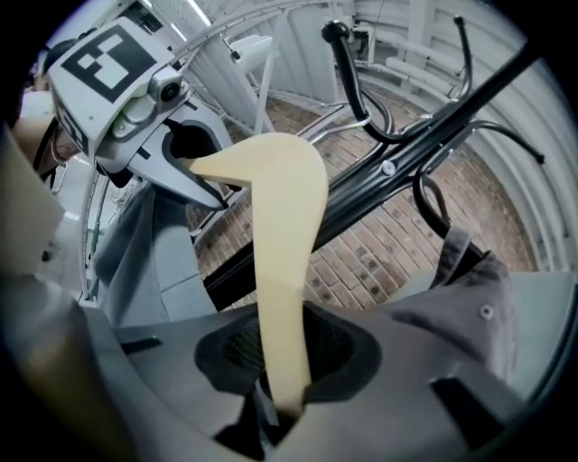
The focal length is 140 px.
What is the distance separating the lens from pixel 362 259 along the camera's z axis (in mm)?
530

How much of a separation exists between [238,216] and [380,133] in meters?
0.77

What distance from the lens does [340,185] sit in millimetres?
116

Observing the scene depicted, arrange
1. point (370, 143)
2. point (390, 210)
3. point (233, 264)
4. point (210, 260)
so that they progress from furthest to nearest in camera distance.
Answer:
1. point (210, 260)
2. point (370, 143)
3. point (390, 210)
4. point (233, 264)

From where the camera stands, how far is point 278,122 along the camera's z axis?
33.15 inches

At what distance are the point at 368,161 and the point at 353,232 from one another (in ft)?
1.67

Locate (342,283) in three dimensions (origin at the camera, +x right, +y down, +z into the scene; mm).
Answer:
(225, 224, 534)

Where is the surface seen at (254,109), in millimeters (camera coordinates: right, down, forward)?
(-144, -498, 442)

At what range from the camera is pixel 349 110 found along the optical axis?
1.981 ft

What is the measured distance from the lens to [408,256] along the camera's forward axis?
1.541ft

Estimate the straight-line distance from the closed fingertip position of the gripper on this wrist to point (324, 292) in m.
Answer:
0.52

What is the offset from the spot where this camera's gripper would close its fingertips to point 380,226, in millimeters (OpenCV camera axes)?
(405, -70, 425)

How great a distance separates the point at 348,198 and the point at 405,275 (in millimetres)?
598

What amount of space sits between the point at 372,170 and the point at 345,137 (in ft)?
2.57

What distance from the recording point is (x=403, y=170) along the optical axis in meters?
0.09

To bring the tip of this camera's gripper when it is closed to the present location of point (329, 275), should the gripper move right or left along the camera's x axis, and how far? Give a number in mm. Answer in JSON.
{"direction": "right", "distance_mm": 177}

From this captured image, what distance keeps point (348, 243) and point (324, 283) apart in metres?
0.20

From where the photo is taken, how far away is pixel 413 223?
1.596 feet

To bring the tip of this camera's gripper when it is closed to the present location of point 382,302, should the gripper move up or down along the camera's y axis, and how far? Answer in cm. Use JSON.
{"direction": "down", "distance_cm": 24.7}

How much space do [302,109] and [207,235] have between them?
1117mm

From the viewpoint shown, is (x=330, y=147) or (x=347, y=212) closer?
(x=347, y=212)

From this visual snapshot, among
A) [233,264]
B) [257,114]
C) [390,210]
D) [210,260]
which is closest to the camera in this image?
[233,264]

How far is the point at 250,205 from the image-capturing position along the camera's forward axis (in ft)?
2.46

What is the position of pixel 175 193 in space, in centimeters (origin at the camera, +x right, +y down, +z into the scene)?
(-9.9, -3.2, 9.6)

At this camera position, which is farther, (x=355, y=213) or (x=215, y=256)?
(x=215, y=256)

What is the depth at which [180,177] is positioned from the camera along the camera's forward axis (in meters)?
0.09
